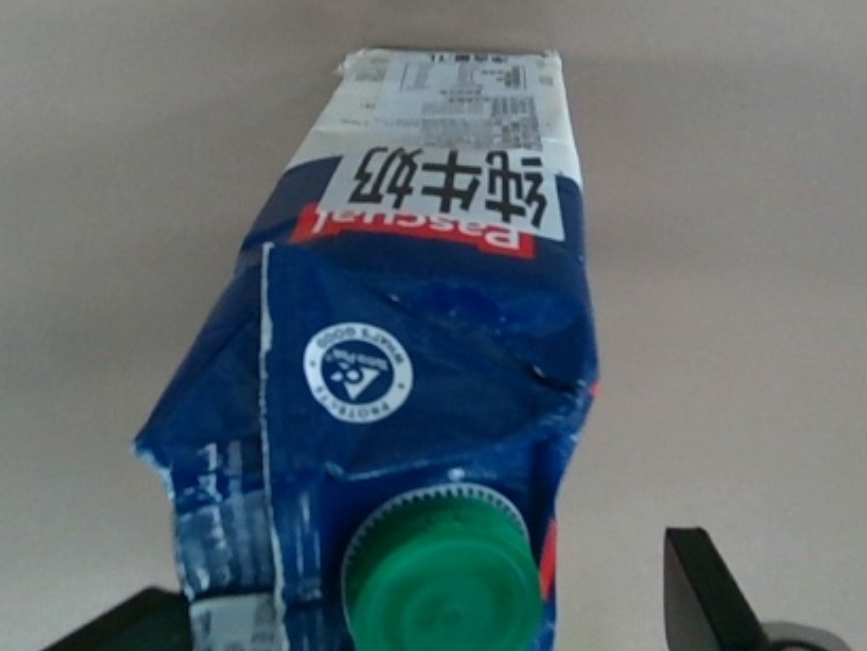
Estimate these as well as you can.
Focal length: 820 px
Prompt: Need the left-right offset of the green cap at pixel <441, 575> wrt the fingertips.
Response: Right by 0.2 inches

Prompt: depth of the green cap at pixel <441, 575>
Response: 4.7 inches

